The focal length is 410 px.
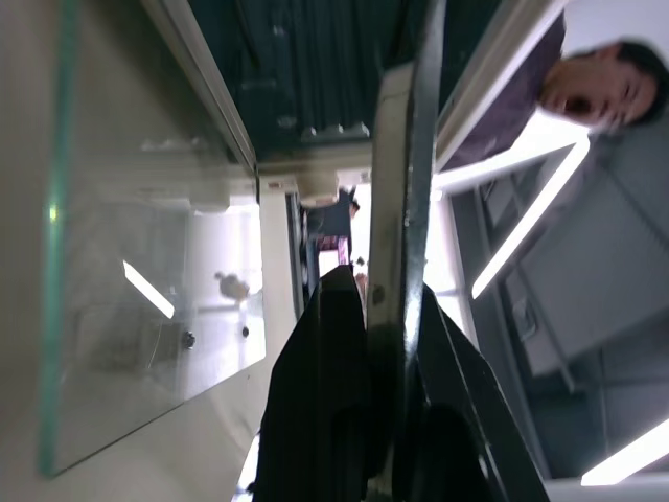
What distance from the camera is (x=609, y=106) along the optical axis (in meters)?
0.884

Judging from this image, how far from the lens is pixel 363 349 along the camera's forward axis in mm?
65

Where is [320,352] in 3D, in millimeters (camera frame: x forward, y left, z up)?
(64, 2, -16)

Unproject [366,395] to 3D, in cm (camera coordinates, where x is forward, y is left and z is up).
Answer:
(5.9, -0.4, -2.0)

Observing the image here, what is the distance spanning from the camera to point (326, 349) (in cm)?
6.5

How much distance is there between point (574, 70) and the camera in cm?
88.5

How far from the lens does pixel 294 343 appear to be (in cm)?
6.9

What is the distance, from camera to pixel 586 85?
2.892 feet

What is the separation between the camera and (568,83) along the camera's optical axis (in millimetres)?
889

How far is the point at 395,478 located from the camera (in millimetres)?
63

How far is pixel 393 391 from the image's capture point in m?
0.062
